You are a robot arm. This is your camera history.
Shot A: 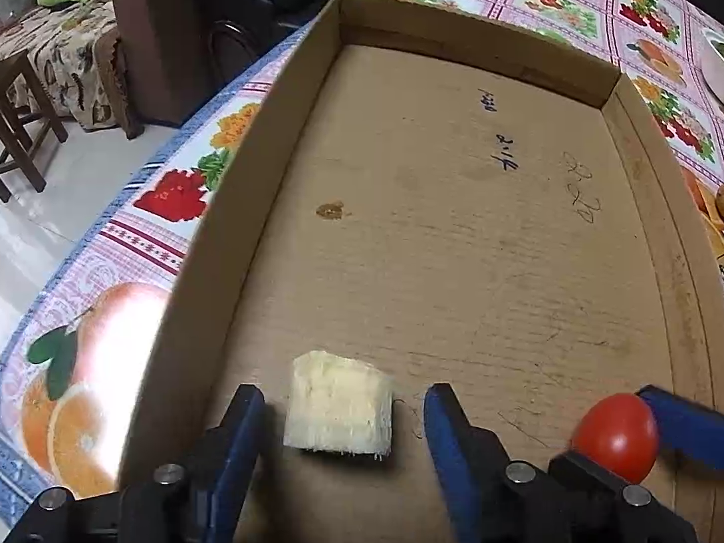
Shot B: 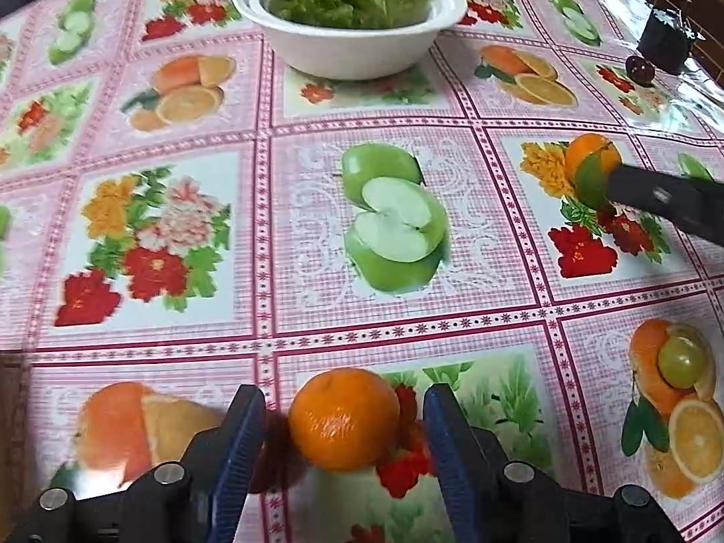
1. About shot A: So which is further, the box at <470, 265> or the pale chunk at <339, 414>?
box
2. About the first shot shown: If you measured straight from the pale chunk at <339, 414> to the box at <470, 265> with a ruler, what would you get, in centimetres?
8.8
